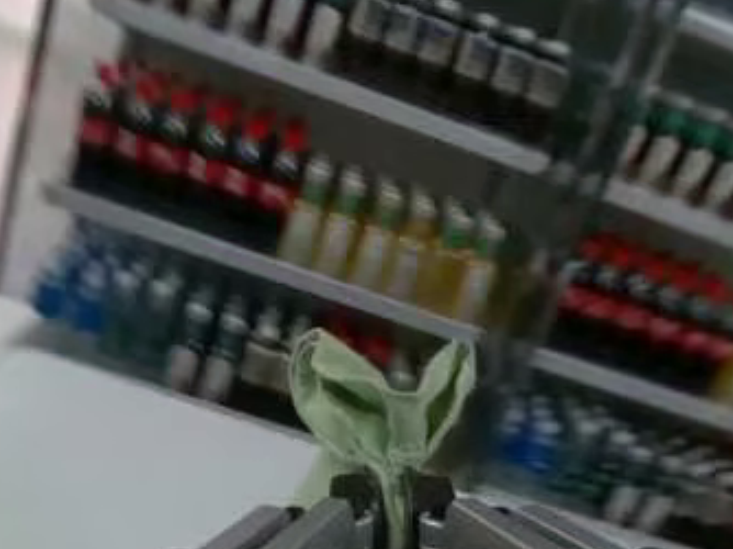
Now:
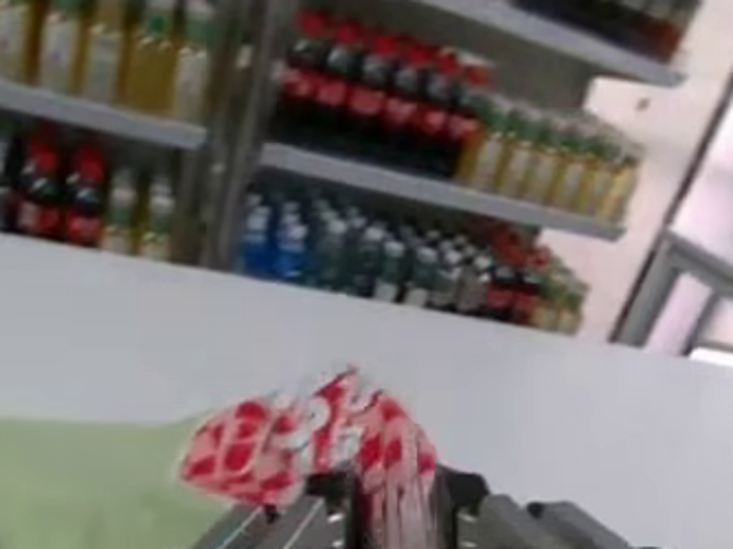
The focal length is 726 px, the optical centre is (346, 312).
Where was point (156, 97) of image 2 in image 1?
[445, 300]
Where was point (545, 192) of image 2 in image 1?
out of view
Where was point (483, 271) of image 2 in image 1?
[731, 488]
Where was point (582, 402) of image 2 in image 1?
out of view
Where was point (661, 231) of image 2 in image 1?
out of view
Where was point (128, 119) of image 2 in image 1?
[419, 317]
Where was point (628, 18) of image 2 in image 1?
out of view
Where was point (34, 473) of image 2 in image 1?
out of view
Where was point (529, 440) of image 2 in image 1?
out of view
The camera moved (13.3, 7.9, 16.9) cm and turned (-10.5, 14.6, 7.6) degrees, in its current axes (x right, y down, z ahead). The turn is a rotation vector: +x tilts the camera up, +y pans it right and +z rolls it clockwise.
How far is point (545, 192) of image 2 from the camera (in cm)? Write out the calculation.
Same point in image 1: out of view, so can't triangulate
Depth ≈ 156.5 cm
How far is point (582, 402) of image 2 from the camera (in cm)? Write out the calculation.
Same point in image 1: out of view, so can't triangulate
Depth ≈ 55.0 cm
